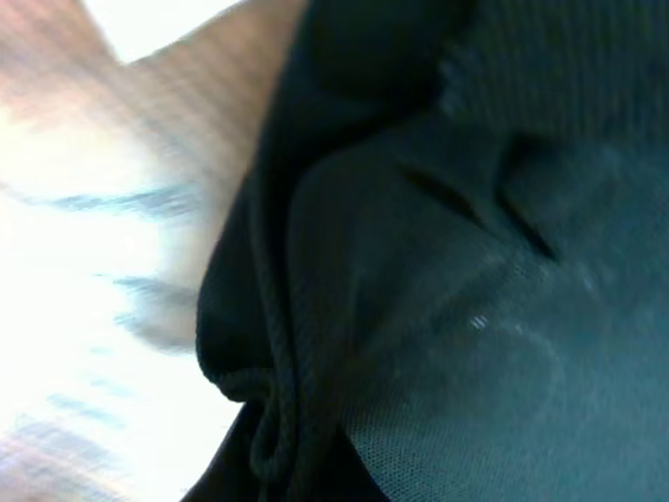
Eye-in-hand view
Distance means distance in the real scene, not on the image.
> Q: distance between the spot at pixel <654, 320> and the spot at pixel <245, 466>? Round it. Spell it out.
ten centimetres
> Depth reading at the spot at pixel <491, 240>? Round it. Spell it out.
ten centimetres
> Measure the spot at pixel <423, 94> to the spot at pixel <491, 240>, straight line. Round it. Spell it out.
three centimetres
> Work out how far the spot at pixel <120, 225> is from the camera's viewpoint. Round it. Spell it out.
eight centimetres
